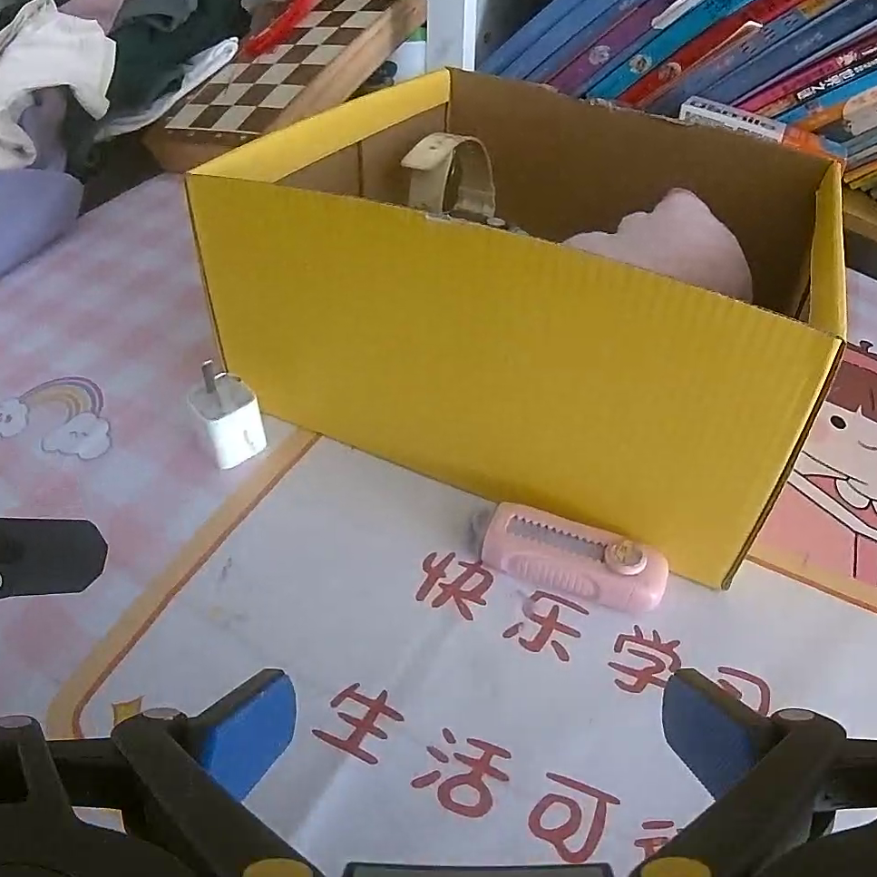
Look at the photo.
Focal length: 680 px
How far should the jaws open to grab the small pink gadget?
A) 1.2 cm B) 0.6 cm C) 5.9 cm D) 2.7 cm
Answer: D
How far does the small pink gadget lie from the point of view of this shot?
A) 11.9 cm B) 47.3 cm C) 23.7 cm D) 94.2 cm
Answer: C
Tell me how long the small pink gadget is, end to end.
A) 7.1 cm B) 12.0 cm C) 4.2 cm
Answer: A
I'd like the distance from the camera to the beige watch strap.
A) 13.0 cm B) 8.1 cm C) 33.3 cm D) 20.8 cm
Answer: C
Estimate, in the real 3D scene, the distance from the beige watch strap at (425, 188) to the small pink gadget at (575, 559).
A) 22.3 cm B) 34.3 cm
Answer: A
